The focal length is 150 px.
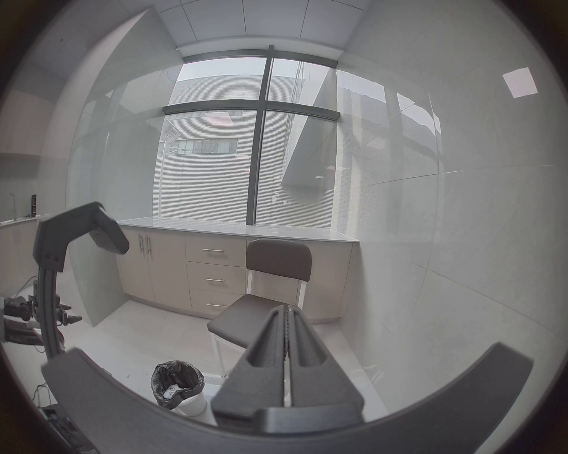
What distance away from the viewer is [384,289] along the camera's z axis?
725 mm

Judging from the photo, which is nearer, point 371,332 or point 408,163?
point 408,163

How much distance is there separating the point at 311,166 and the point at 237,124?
0.873 meters

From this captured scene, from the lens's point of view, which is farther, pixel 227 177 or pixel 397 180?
pixel 227 177

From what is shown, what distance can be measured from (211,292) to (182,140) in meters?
1.563

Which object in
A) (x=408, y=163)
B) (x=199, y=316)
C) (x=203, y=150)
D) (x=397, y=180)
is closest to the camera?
(x=408, y=163)

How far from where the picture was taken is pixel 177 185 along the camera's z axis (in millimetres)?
1399

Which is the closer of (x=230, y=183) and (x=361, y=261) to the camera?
(x=361, y=261)

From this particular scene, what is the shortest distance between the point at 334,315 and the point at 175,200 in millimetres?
1908

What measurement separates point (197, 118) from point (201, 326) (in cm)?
202.1

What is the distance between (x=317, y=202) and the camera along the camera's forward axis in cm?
153.3

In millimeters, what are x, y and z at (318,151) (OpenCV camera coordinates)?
(355, -779, 1451)

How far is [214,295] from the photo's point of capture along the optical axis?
3.407 feet

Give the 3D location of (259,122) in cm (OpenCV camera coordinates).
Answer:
(-23.8, -104.2, 131.9)

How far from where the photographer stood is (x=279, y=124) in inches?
54.15

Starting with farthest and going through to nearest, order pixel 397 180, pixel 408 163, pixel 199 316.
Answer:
pixel 199 316 → pixel 397 180 → pixel 408 163

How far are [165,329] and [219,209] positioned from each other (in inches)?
46.33

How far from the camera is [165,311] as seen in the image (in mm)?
1064

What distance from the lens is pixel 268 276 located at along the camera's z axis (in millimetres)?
1045

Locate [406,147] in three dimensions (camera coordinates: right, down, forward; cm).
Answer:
(62.0, -40.5, 59.1)

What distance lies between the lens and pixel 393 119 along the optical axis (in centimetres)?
64.6

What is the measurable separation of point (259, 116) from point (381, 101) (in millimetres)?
1104

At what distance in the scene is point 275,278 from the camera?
1.051 meters
